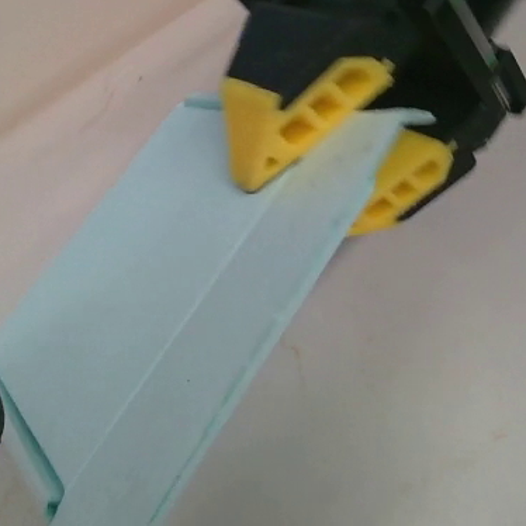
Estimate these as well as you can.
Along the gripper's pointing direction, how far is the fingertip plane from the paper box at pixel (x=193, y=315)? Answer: 7.0 cm.
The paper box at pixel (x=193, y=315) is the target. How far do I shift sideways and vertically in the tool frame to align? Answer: Left: 2.4 cm, down: 3.9 cm.
